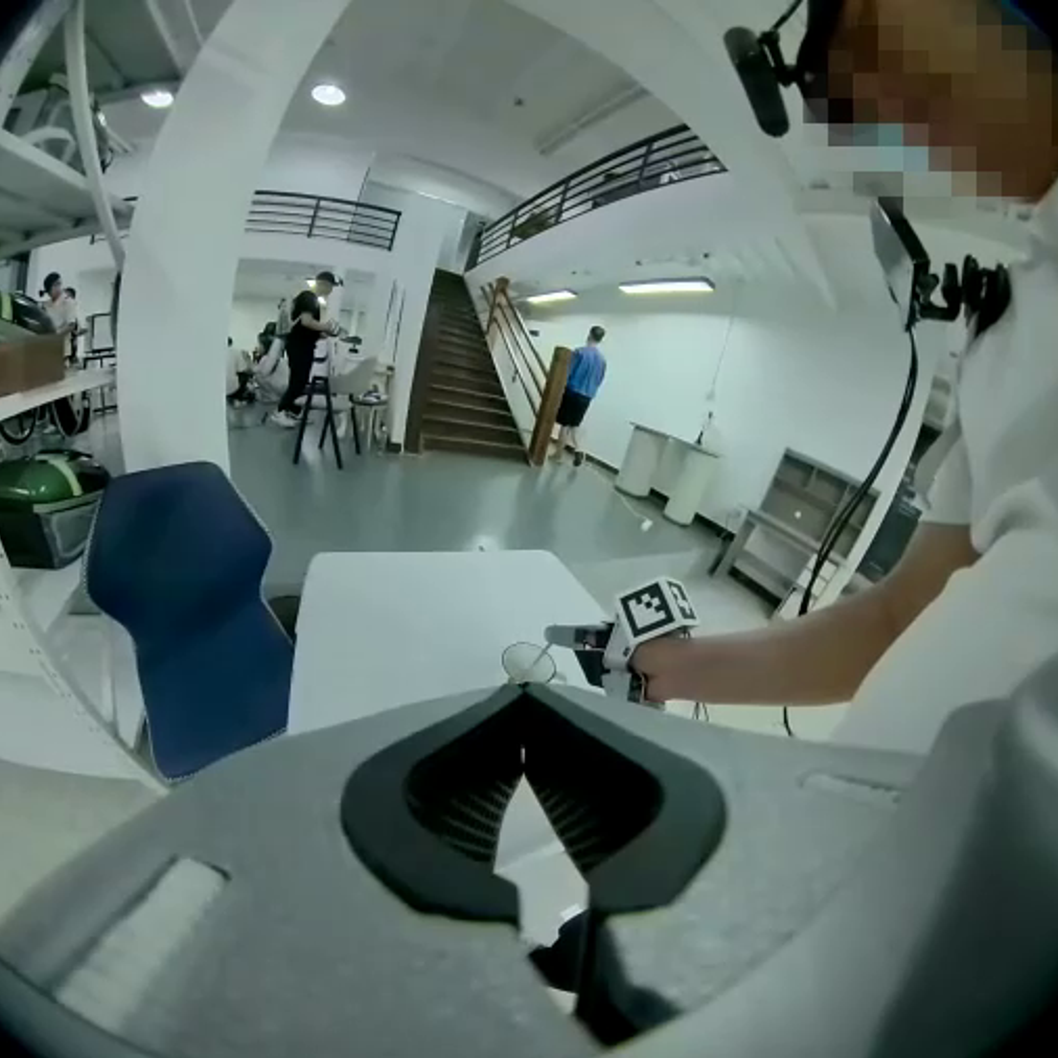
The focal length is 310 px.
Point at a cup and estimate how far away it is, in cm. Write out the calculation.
Location: (525, 665)
Edges: (502, 663), (555, 663)
Span in the image = 555 - 502 = 53 px
Actual span ≈ 7.5 cm
Depth = focal length × actual span / span in the image = 310 × 7.5 / 53 = 43.9 cm
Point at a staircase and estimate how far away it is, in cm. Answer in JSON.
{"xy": [471, 387], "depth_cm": 371.2}
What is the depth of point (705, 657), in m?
0.282
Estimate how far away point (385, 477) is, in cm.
215.3
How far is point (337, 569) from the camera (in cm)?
61.2
